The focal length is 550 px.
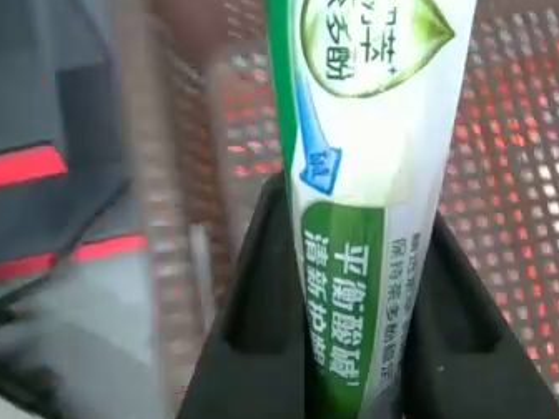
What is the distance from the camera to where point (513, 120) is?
13.72 inches

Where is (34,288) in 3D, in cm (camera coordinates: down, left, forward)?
(14.5, 44.8, 101.7)

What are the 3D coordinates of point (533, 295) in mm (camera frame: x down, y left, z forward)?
(53, -157, 327)

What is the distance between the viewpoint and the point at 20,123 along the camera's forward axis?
59.9 cm

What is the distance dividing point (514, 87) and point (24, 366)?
0.973 m

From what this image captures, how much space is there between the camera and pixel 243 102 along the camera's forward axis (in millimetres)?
333

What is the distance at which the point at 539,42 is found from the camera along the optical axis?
14.09 inches

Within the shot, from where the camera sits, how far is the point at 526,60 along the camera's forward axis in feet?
1.167

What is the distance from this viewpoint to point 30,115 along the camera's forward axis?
23.64 inches

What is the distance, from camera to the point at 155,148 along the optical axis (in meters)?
0.261

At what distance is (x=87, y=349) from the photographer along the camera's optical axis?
1009 mm

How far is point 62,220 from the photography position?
0.985 m

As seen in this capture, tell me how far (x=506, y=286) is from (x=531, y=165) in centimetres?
8.3

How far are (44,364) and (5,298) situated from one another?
14.1 cm

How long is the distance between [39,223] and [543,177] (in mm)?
875

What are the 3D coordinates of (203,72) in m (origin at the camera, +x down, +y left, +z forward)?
(-0.083, 0.045, 0.329)

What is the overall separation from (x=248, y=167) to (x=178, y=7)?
97mm

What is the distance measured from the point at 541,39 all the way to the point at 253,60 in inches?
7.76
